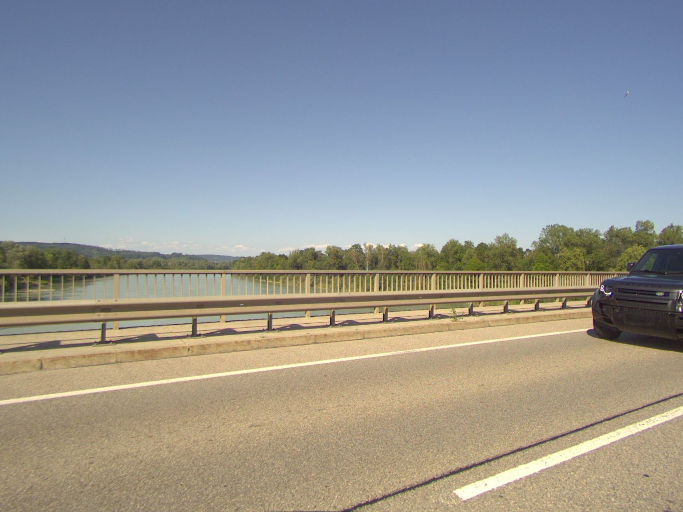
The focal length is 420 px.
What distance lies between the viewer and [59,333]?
6345 millimetres

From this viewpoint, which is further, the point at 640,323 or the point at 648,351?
the point at 640,323

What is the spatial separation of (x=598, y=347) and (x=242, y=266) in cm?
656

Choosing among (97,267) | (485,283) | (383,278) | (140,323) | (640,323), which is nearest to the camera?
(97,267)

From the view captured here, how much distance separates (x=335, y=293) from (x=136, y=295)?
343cm

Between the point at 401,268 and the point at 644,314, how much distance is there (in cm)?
488

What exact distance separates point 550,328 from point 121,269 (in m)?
8.60

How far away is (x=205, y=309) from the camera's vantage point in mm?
6459

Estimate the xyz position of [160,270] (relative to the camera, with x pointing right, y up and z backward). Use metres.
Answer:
(-3.27, -0.25, -7.43)

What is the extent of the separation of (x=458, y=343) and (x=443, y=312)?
2.65 m

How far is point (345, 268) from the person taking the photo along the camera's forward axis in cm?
967

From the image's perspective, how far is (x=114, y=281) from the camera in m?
7.01

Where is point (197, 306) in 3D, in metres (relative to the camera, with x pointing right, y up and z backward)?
(-2.24, -0.76, -6.40)

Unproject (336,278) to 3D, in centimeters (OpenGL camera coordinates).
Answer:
(-13, -50, -955)

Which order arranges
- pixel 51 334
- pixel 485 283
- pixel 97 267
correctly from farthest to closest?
pixel 485 283 > pixel 97 267 > pixel 51 334

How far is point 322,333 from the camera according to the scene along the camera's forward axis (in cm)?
735

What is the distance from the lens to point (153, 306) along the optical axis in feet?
20.0

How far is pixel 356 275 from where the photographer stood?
9848 mm

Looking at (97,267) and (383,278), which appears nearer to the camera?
(97,267)

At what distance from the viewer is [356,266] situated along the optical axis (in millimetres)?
9965

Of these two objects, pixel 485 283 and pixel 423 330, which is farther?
pixel 485 283

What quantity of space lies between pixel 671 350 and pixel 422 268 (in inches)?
203

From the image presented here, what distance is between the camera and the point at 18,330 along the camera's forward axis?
630 cm
